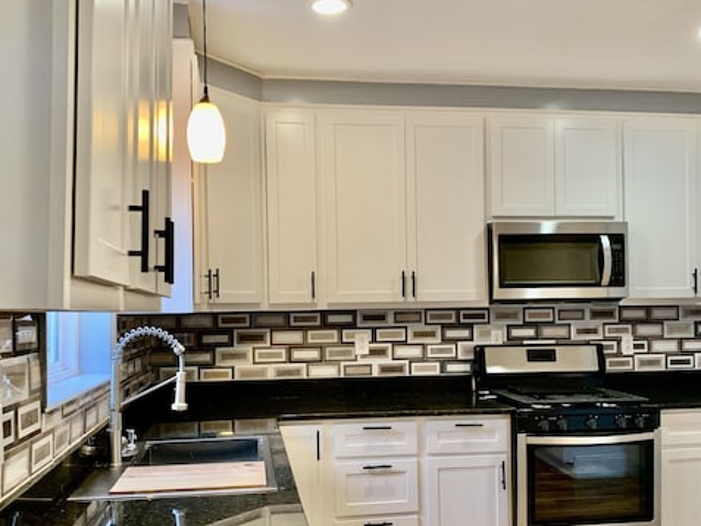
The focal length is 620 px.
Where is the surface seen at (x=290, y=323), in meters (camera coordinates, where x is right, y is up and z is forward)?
(-0.33, -0.33, 3.33)

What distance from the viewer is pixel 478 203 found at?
3234 mm

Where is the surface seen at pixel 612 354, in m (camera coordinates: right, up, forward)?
(1.51, -0.53, 3.58)

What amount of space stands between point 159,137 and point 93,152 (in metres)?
0.65

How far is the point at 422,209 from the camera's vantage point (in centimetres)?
319

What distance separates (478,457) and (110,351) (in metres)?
1.74

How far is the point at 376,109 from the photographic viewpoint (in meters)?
3.20

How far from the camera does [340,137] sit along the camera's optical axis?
10.3ft

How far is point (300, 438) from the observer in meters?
2.80

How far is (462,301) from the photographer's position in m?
3.19

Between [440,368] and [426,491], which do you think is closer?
[426,491]

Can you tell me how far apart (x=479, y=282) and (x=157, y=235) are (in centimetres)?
223

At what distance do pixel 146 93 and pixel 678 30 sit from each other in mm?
2449

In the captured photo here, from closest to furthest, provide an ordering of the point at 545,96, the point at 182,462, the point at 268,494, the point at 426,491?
the point at 268,494 → the point at 182,462 → the point at 426,491 → the point at 545,96

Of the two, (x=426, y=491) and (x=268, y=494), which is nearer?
(x=268, y=494)

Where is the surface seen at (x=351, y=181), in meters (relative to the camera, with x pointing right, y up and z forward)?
(0.01, 0.41, 3.15)

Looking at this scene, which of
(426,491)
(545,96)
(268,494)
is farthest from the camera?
(545,96)

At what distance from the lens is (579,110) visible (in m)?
3.36

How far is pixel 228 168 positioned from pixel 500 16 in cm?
135

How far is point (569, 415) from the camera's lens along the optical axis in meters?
2.88

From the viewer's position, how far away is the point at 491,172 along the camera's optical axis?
3.25m

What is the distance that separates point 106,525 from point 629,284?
9.40 feet

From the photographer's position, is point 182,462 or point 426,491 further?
point 426,491
